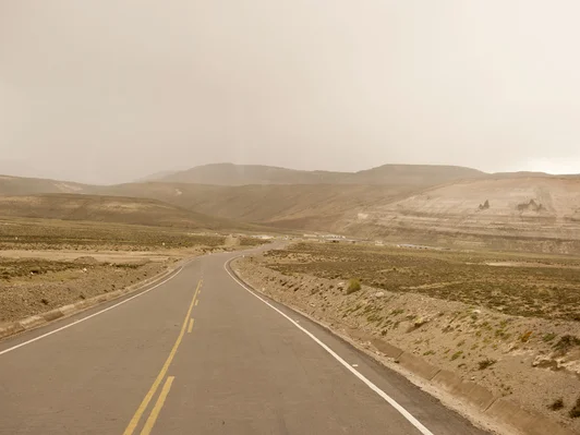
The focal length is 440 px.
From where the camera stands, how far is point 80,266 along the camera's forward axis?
138 feet

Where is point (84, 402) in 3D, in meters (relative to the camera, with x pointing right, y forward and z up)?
(-3.54, 7.59, -3.20)

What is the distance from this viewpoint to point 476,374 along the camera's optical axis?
9417 millimetres

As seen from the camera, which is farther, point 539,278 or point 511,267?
point 511,267

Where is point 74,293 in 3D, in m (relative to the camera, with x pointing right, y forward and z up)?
(-11.10, 22.72, -3.95)

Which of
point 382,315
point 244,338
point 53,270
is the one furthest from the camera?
point 53,270

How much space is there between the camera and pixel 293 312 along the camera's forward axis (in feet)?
67.0

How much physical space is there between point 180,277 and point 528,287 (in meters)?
27.3

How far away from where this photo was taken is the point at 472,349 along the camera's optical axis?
1079 centimetres

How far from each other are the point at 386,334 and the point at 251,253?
58.4 meters

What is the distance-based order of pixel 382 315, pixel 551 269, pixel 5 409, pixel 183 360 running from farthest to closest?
pixel 551 269
pixel 382 315
pixel 183 360
pixel 5 409

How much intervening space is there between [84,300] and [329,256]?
46234mm

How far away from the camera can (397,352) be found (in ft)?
41.2

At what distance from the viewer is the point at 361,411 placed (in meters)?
7.41

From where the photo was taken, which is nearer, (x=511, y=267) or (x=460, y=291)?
(x=460, y=291)

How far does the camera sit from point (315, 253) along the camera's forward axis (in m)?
72.6

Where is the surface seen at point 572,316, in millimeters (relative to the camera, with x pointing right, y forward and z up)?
(11033, 17288, -3879)

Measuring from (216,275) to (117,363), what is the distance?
30231 mm

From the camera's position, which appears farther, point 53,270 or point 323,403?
point 53,270

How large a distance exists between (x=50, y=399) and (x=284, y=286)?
76.2 ft

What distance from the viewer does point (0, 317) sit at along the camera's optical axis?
15408 mm

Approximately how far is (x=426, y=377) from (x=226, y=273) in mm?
34145

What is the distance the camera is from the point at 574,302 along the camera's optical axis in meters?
22.8
